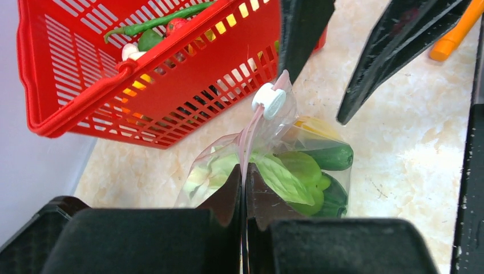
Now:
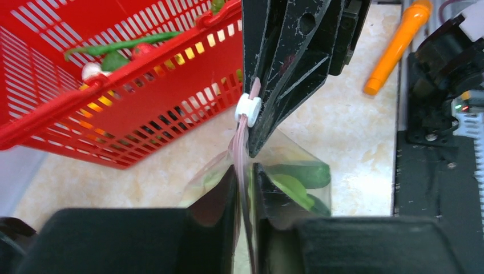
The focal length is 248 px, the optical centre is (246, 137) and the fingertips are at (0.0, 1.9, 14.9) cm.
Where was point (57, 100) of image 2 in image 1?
[92, 88]
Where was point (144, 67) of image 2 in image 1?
[172, 48]
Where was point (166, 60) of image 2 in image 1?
[196, 38]
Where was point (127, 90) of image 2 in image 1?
[159, 73]
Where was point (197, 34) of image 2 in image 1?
[227, 5]
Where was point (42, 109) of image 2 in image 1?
[80, 98]
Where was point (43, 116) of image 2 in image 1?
[82, 105]
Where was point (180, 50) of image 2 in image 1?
[210, 25]
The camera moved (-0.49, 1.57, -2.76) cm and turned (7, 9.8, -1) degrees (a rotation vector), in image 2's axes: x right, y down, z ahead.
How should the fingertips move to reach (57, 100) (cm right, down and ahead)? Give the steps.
Same point in image 1: (92, 88)
Lens distortion: small
With the camera's turn undone = (92, 88) rotated by (-7, -9.8, 1) degrees = (30, 111)
Disparity in x = 30 - 57 = -27 px
Pixels from centre = 30 - 246 = -216 px
Depth = (focal length * move right - pixels from centre * move ahead) / disparity = (248 * (-0.49) - (-216) * (-2.76)) / (-27) = (-121.52 - 596.16) / (-27) = -717.68 / (-27) = 26.6 cm
Right of the camera: about -20.5 cm
Down from the camera: about -4.0 cm
From the fingertips = (right, down, depth) - fingertips = (-20.5, -4.0, 26.6) - (0.0, 1.9, 14.9) = (-20.5, -5.9, 11.7) cm
Between the fingers? no
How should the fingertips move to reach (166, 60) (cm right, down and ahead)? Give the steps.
Same point in image 1: (196, 38)
Lens distortion: small
With the camera's turn undone = (196, 38) rotated by (-7, -9.8, 1) degrees = (154, 67)
Disparity in x = 154 - 166 = -12 px
Pixels from centre = 154 - 246 = -92 px
Depth = (focal length * move right - pixels from centre * move ahead) / disparity = (248 * (-0.49) - (-92) * (-2.76)) / (-12) = (-121.52 - 253.92) / (-12) = -375.44 / (-12) = 31.3 cm
Right of the camera = (x - centre x) * depth / focal length = (166 - 246) * 31.3 / 248 = -10.1 cm
Down from the camera = (y - centre y) * depth / focal length = (60 - 137) * 31.3 / 248 = -9.7 cm
From the fingertips = (right, down, depth) - fingertips = (-10.1, -9.7, 31.3) - (0.0, 1.9, 14.9) = (-10.1, -11.6, 16.4) cm
Between the fingers? no
